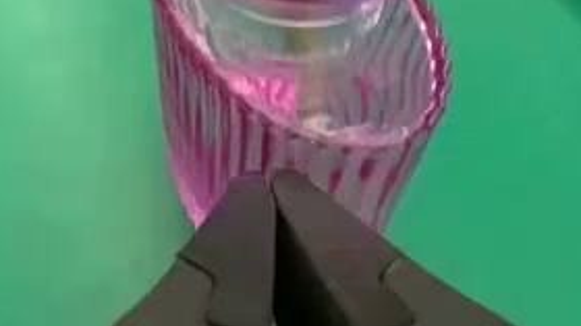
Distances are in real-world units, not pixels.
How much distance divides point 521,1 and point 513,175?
0.07 meters

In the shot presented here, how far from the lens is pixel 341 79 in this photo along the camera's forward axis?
0.13 meters

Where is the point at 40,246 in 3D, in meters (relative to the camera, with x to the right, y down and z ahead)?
(-0.062, 0.021, 0.162)

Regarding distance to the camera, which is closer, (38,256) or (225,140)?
(225,140)

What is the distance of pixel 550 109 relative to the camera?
199 millimetres

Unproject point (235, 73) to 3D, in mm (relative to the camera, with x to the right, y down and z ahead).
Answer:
(-10, -16, 120)

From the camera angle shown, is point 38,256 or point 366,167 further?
point 38,256

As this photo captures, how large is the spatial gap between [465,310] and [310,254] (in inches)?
0.70

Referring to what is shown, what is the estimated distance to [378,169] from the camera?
0.13 m

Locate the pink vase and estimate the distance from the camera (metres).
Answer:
[299,69], 0.124 metres

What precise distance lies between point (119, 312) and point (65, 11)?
10.0cm

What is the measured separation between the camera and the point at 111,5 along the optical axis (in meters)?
0.20

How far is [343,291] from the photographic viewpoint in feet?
0.23

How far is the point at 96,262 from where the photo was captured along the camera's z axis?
16.2cm

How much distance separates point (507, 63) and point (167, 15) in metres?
0.12

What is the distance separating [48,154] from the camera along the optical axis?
176 millimetres

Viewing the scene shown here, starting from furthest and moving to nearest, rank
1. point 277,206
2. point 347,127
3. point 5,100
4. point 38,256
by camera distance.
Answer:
point 5,100
point 38,256
point 347,127
point 277,206

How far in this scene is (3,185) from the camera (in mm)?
169
